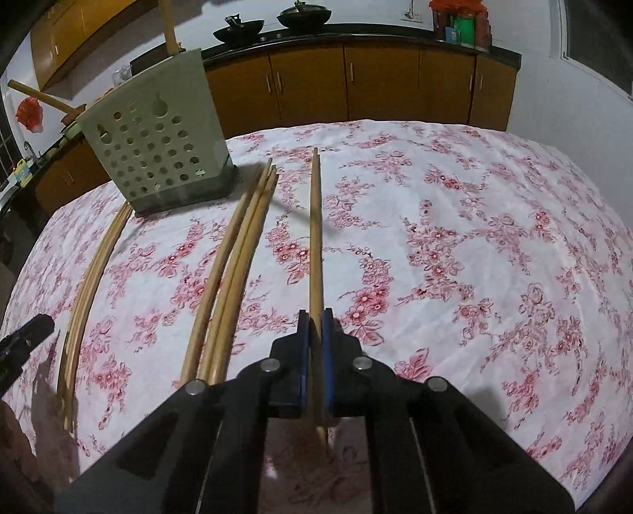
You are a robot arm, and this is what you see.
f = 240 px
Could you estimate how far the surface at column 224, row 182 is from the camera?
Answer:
About 21 centimeters.
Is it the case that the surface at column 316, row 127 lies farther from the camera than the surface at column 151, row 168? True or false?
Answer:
True.
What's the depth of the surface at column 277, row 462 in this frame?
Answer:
About 9 centimeters.
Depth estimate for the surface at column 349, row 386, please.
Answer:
About 7 centimeters.
